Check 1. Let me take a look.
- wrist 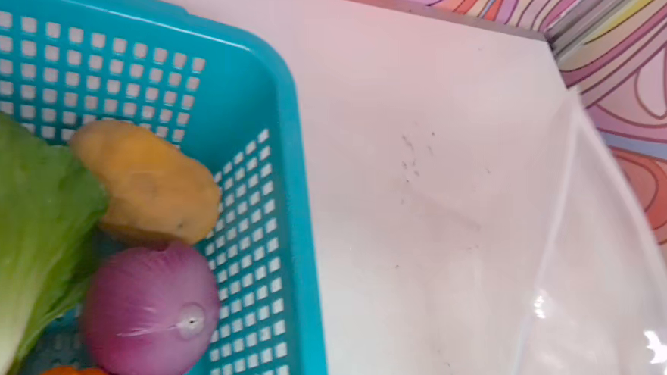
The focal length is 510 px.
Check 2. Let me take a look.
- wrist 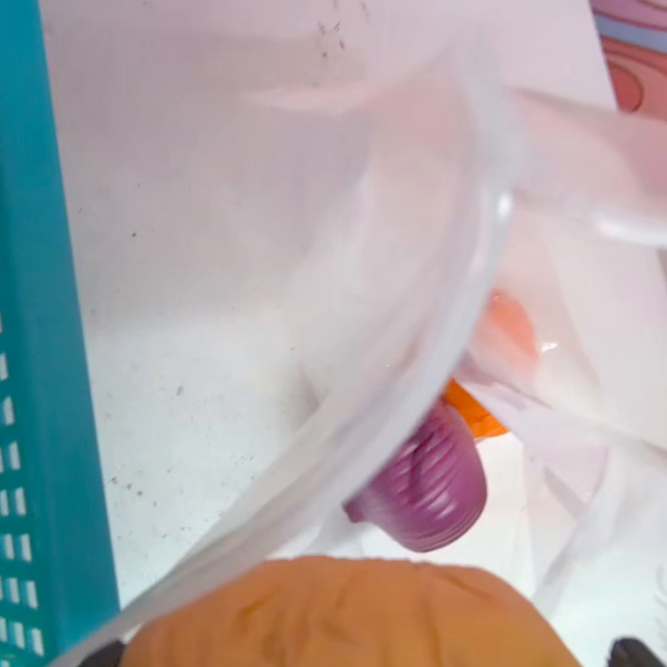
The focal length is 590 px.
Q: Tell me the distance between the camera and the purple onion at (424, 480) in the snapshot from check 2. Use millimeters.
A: 267
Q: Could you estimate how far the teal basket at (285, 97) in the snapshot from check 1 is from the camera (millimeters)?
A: 293
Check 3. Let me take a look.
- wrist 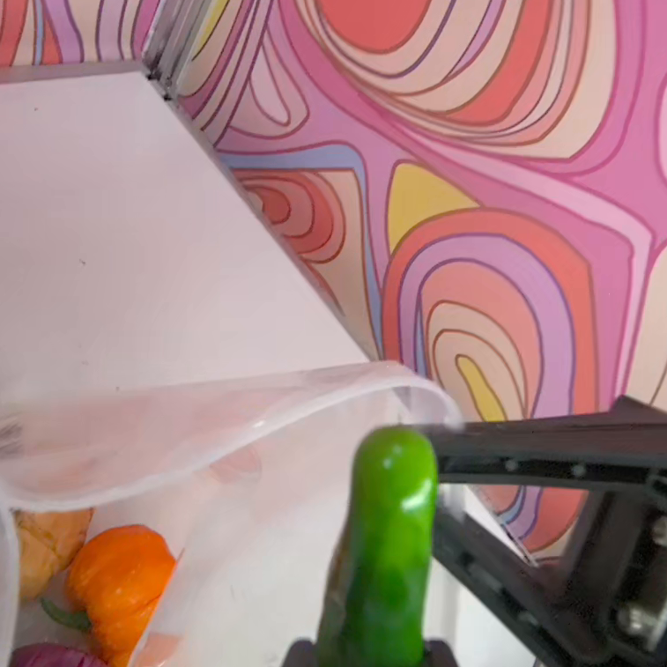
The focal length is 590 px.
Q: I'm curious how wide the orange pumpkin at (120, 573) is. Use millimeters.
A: 53
